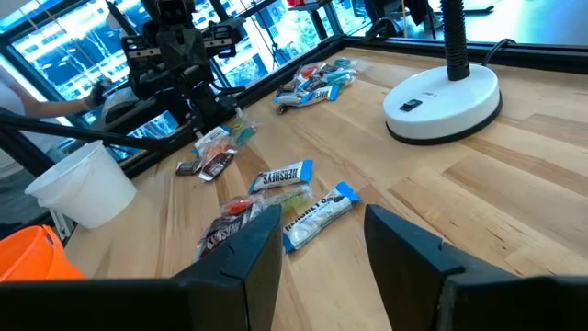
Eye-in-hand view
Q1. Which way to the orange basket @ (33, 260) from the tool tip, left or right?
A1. left

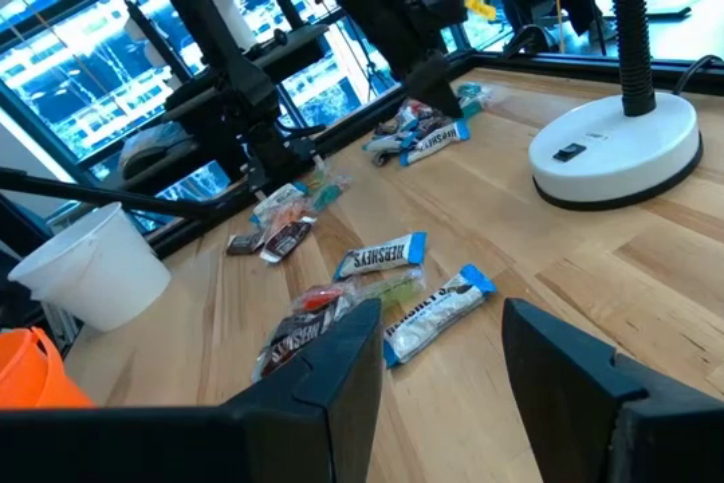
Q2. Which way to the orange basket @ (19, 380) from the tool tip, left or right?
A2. left

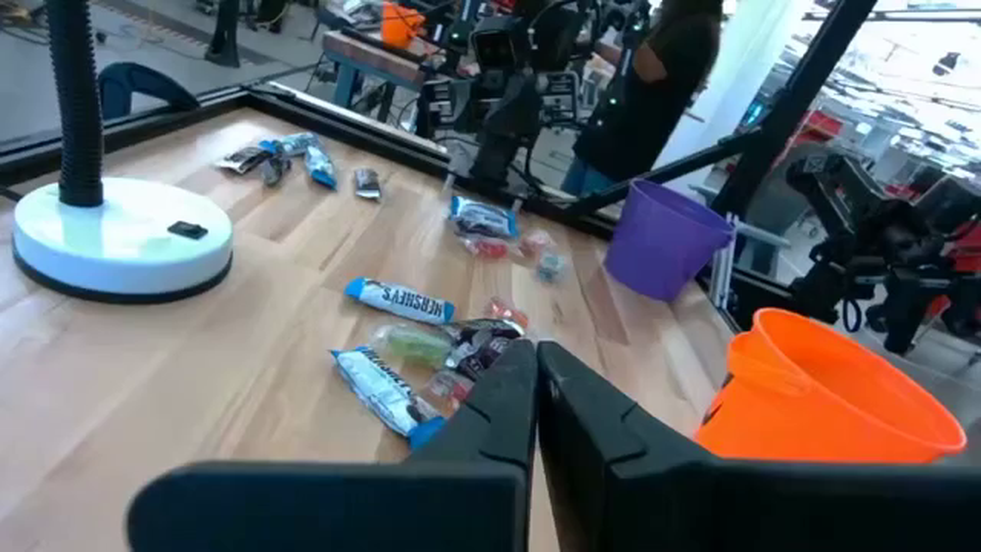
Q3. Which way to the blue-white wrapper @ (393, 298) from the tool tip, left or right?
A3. left

